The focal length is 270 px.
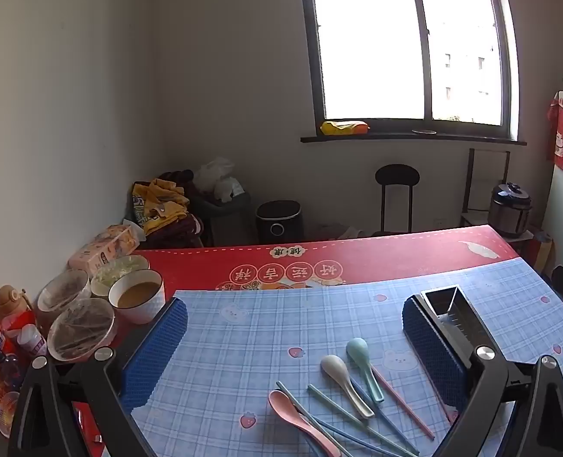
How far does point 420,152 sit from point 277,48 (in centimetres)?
96.0

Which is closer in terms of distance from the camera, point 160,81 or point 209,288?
point 209,288

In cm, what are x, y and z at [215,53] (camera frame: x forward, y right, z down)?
(115.2, -35.5, -91.5)

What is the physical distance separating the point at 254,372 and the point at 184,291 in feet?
1.020

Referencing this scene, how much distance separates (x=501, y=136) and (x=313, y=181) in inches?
55.37

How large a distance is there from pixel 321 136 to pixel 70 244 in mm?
1241

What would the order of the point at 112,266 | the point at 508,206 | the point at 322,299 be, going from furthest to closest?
the point at 508,206 > the point at 112,266 > the point at 322,299

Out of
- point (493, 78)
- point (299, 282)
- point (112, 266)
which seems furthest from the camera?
point (493, 78)

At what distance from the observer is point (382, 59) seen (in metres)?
1.233

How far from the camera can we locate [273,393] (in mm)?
346

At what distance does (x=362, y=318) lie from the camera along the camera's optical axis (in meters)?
0.504

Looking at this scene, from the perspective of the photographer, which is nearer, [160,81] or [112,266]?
[112,266]

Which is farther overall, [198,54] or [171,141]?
[171,141]

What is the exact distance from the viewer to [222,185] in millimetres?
1238

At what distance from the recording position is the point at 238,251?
2.607ft

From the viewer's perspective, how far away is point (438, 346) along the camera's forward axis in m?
0.073

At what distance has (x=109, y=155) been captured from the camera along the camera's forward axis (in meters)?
0.904

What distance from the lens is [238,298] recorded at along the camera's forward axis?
60.6cm

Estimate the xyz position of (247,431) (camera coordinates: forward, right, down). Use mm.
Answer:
(316, -54, 308)

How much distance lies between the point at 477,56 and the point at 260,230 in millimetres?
1817

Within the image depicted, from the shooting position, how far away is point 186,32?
1089mm

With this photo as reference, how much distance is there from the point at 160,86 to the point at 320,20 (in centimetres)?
97.6

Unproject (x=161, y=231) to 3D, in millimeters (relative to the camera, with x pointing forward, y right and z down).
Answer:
(930, -448, 12)
